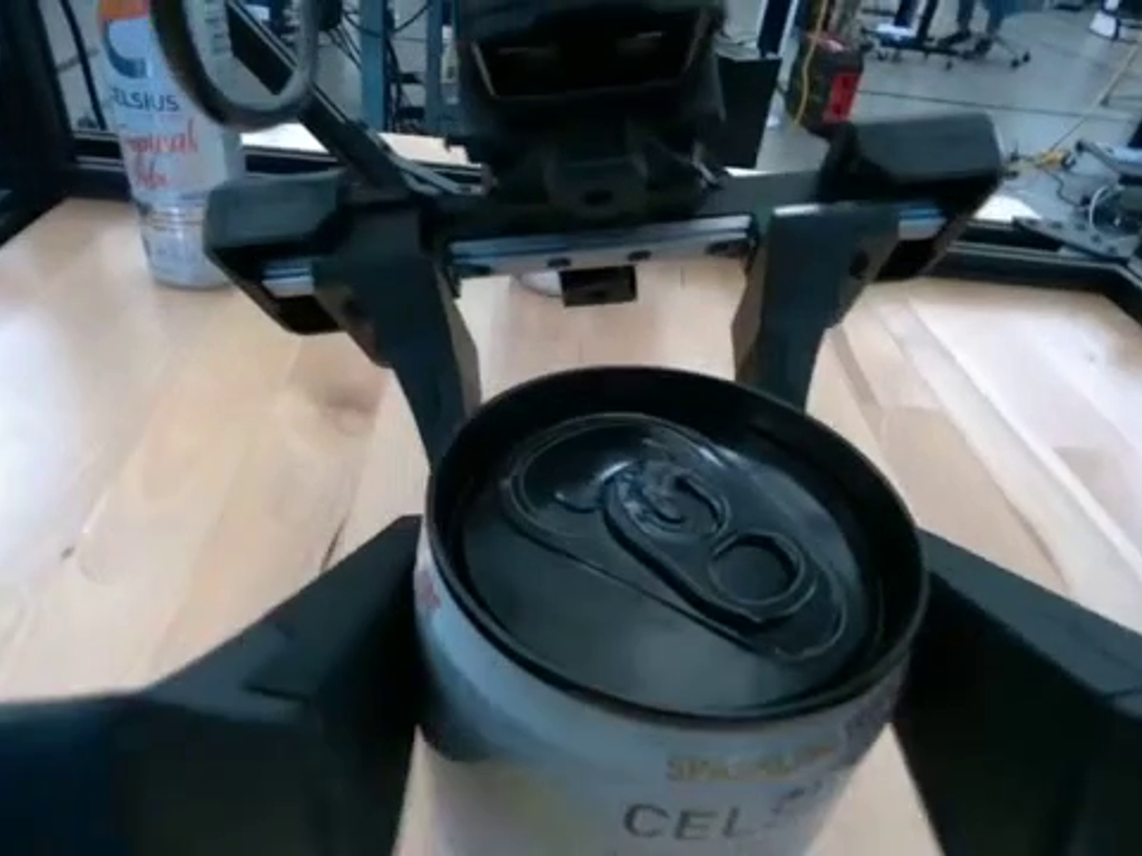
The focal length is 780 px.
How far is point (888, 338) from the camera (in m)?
0.454
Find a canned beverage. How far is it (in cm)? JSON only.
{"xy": [669, 578], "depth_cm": 8.2}
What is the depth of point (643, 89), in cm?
17.1
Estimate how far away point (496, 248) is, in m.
0.189
